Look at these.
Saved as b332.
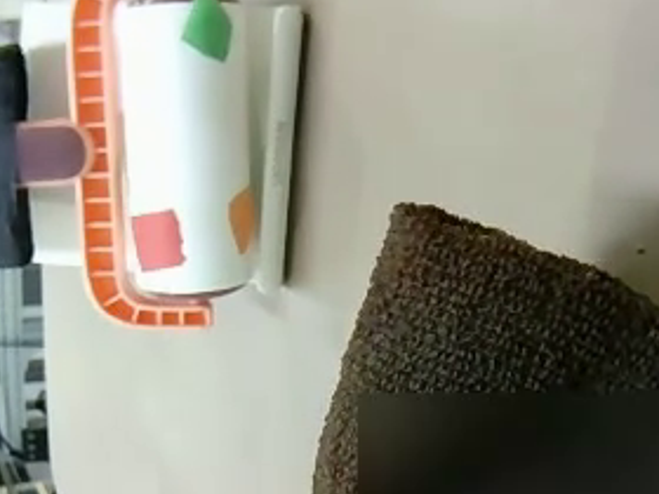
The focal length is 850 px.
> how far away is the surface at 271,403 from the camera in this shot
34.7 cm.
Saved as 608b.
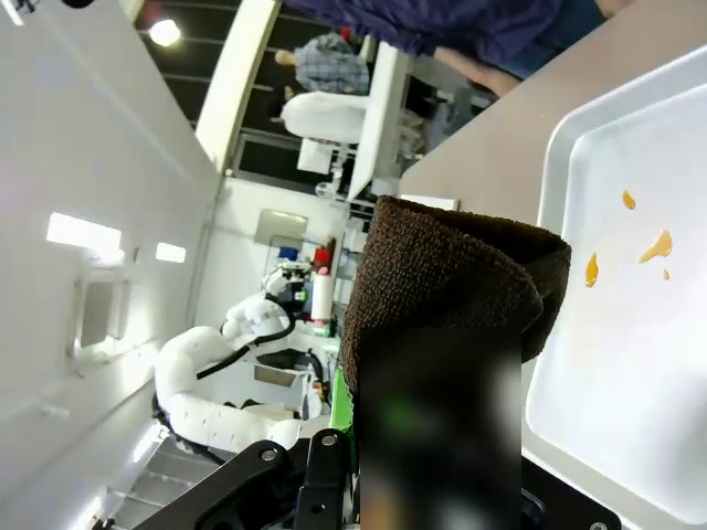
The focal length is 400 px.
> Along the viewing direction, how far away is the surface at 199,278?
547.4 cm.
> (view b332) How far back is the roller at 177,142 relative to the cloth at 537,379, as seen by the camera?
17.4 cm.
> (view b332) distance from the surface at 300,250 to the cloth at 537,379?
20.9 cm.
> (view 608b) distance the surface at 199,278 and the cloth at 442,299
580.0 cm.
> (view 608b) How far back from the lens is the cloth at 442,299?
11.2 cm.
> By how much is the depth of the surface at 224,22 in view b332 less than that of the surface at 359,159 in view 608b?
187.0 cm.
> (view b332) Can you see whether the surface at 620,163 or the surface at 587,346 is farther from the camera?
The surface at 620,163.
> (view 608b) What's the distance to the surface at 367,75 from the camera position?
350.0 cm.
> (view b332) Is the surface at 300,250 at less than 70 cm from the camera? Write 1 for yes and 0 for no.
1
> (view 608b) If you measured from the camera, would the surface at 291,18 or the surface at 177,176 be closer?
The surface at 177,176.
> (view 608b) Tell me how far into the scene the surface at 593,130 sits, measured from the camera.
36.1 cm.
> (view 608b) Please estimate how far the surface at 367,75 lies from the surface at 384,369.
387.6 cm.
